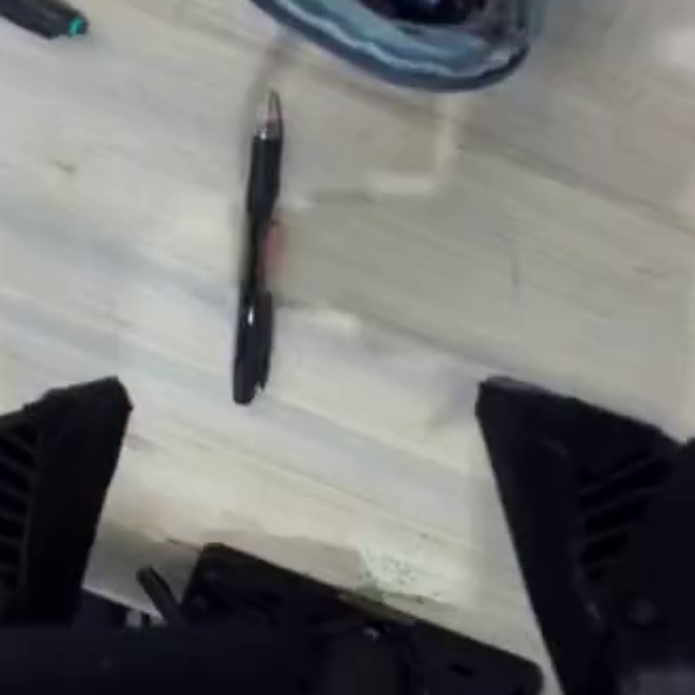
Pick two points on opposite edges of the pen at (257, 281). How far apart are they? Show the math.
Physical size ≈ 13.9 cm
Opposite edges: (250, 402), (268, 95)
Apparent size = √((268 − 250)² + (402 − 95)²) = 308 px
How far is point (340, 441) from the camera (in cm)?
38.1
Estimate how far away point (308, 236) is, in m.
0.339
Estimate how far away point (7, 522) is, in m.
0.164
